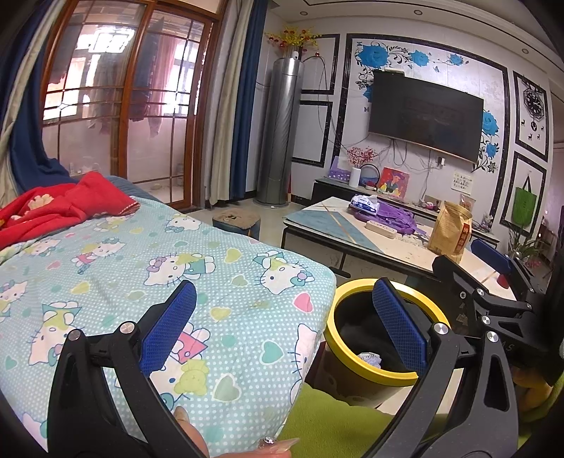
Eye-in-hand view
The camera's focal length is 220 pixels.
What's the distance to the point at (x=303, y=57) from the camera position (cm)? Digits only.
219

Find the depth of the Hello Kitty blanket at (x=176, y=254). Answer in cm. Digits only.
36

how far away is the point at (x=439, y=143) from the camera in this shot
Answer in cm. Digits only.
162

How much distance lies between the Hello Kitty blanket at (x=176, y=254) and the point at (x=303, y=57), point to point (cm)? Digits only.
290

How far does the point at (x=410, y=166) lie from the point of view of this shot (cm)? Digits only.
192

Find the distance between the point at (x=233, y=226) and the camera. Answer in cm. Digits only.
136

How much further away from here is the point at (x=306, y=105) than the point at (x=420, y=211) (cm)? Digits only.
70

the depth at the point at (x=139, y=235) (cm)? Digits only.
39

